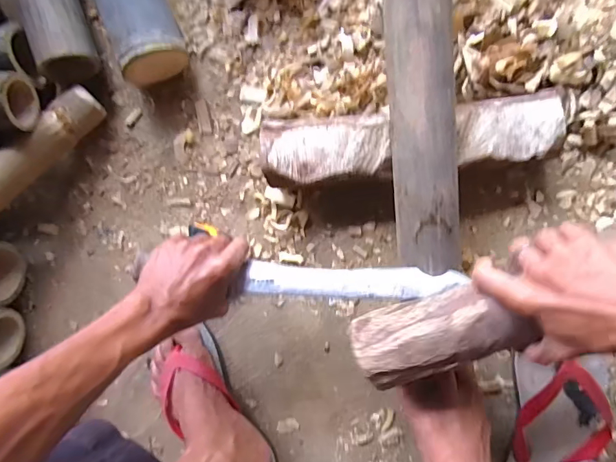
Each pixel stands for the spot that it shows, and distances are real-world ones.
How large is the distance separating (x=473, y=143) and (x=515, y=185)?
0.088 metres

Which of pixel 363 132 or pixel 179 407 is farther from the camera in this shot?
pixel 179 407

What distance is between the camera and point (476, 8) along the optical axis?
1.600 feet

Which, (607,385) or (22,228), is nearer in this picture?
(607,385)

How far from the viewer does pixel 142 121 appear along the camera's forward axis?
1.844 ft

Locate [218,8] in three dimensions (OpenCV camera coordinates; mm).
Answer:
(-108, -268, 541)

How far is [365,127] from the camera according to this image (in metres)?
0.459

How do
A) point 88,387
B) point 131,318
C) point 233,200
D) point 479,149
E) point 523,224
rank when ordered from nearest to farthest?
point 88,387
point 131,318
point 479,149
point 523,224
point 233,200

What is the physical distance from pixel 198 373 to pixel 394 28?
0.418 meters

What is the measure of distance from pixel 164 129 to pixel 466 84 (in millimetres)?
359

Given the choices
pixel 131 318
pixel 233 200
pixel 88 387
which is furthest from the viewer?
pixel 233 200

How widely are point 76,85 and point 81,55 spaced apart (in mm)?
36

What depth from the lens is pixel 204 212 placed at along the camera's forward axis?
55.4cm

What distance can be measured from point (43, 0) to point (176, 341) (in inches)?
16.36

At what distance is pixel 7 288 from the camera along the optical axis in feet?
1.843

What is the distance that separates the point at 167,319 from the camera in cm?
39.3

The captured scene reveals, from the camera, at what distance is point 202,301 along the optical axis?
1.330ft

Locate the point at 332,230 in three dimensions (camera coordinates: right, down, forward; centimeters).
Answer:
(3.0, -0.1, 53.2)

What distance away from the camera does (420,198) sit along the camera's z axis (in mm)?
425

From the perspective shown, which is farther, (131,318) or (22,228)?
(22,228)

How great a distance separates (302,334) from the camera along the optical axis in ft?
1.775

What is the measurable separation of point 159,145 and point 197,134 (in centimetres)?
5.3

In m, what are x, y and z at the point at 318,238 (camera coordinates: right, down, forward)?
(0.013, 0.009, 0.536)
